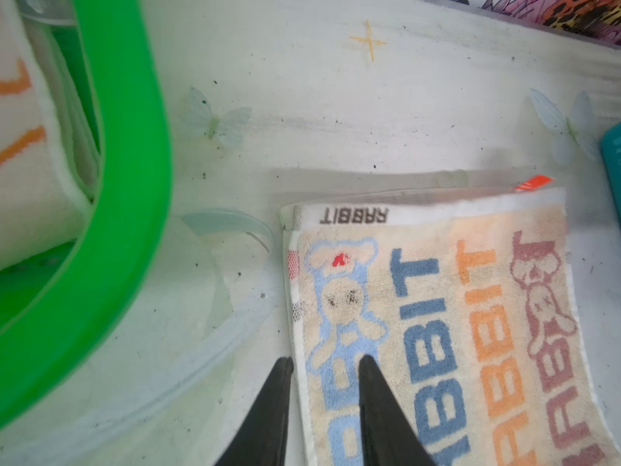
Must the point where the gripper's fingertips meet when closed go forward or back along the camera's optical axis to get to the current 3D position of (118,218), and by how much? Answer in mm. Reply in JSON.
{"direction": "back", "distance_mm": 26}

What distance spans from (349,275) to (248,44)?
0.558 ft

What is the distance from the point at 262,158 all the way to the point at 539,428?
0.300m

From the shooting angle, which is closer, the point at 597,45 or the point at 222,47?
the point at 222,47

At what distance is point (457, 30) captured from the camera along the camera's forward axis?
0.245 meters

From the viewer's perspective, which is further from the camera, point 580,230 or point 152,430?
point 580,230

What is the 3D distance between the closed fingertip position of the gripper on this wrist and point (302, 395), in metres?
0.087

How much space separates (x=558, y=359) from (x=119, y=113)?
0.341 metres

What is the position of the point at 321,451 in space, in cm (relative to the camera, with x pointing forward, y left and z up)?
(16.7, -0.7, -12.7)

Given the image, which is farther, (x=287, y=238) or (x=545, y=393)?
(x=545, y=393)

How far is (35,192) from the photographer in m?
0.118

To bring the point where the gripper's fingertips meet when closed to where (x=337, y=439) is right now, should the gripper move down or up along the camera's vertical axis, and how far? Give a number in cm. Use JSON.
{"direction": "down", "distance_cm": 7.5}

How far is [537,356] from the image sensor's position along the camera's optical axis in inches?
8.62

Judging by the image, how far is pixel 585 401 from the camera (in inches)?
8.91

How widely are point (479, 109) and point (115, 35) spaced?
0.913 ft

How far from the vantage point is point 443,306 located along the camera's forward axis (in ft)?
0.658

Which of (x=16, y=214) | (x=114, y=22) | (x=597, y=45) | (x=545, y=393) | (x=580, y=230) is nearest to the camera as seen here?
(x=114, y=22)

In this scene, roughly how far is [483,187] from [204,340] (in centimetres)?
24.9

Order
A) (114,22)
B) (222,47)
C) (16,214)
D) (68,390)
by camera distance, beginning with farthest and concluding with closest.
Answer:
(222,47)
(68,390)
(16,214)
(114,22)

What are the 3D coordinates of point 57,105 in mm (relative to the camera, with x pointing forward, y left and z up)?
(126, 116, 55)

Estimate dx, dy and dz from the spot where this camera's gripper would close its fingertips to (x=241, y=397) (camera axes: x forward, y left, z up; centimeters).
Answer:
(6.4, 4.5, -4.2)

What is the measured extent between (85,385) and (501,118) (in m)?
0.368

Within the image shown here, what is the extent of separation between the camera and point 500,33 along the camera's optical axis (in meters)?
0.262

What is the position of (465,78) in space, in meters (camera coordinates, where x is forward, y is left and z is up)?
(0.239, -0.150, 0.140)

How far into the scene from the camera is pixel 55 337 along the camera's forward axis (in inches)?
2.54

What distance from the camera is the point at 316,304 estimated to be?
0.568 feet

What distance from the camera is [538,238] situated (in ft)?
0.749
